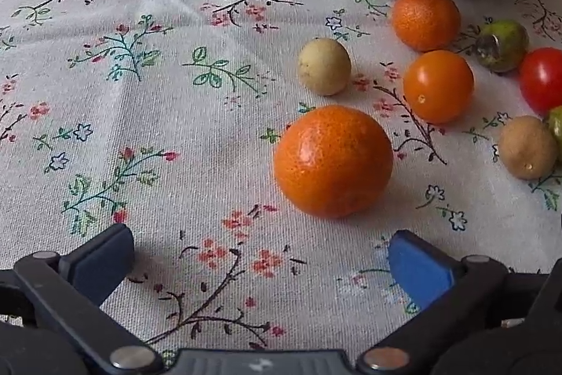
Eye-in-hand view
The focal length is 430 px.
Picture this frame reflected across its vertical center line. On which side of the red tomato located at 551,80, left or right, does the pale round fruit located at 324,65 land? right
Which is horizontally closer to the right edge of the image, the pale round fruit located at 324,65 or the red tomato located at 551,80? the red tomato
